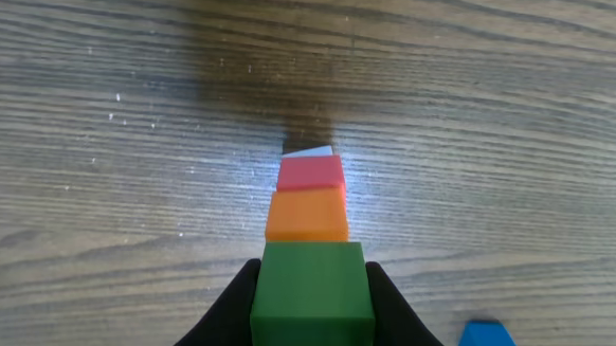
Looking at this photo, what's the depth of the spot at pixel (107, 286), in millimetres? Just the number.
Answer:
215
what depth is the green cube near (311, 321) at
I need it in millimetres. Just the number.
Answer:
74
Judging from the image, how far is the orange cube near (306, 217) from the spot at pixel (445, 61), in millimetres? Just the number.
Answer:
104
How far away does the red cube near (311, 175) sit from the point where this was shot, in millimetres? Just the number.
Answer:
139
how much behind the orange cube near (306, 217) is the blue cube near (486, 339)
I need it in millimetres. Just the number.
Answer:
105
